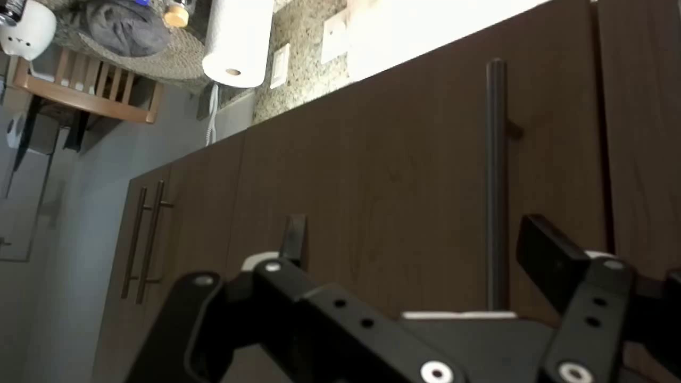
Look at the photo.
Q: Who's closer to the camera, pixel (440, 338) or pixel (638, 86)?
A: Should be pixel (440, 338).
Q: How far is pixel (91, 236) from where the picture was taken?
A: I'd estimate 2615 millimetres.
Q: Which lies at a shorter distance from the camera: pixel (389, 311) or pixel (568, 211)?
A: Going with pixel (568, 211).
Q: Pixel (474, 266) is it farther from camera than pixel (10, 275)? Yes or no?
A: no
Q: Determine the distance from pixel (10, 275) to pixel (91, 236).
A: Close to 1457 millimetres.
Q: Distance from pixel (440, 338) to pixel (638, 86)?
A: Just about 202 millimetres.
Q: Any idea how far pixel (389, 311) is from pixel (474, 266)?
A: About 77 millimetres apart.
